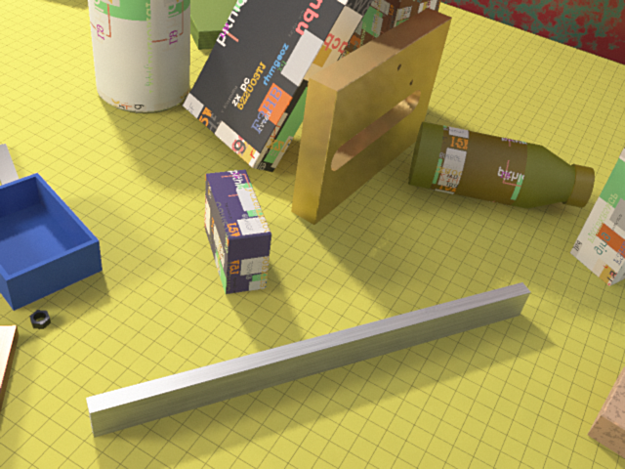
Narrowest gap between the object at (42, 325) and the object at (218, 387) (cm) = 6.8
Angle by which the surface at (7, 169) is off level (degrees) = 0
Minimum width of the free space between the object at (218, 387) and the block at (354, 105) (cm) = 10.5
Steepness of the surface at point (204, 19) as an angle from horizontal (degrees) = 0
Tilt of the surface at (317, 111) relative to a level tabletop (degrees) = 90
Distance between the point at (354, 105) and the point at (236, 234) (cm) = 11.4
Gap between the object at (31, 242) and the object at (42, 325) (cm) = 1.1
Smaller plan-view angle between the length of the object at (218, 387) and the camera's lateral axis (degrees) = 23
